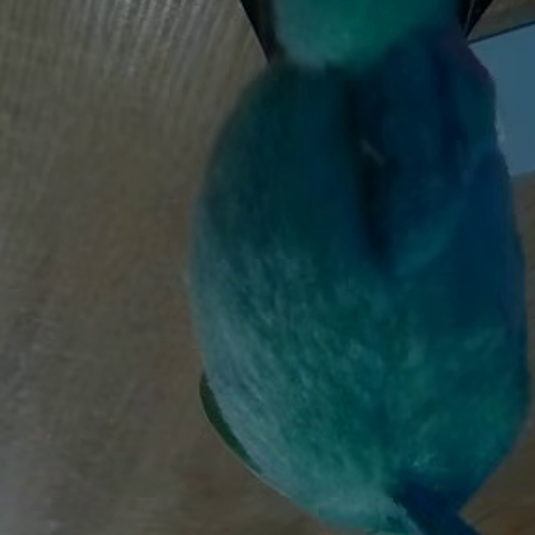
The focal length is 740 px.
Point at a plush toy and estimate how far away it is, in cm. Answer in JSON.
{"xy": [364, 284], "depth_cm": 7.0}
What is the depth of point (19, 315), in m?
0.259
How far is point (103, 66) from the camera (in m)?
0.175
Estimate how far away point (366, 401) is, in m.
0.075
